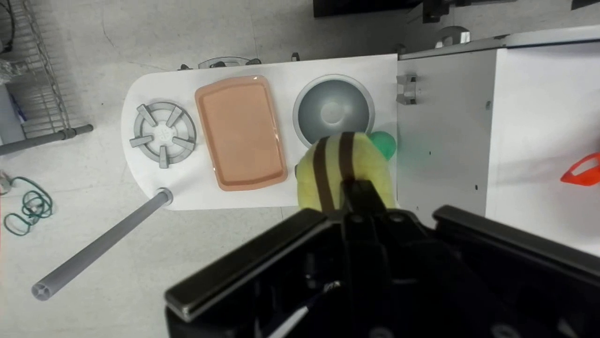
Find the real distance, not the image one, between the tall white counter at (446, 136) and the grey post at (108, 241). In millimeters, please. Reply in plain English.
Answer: From the tall white counter at (446, 136) to the grey post at (108, 241) it is 537mm.
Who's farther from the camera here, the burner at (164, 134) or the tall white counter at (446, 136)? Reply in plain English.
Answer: When the burner at (164, 134) and the tall white counter at (446, 136) are compared by camera distance, the farther is the burner.
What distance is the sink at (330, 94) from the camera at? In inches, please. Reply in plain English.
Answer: The estimated depth of the sink at (330, 94) from the camera is 27.4in.
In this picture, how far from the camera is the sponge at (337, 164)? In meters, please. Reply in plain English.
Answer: The sponge at (337, 164) lies at roughly 0.176m from the camera.
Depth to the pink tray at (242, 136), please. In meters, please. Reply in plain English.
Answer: The z-distance from the camera to the pink tray at (242, 136) is 0.705m.
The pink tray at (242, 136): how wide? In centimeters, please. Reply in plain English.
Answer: The physical width of the pink tray at (242, 136) comes out to 15.0cm.
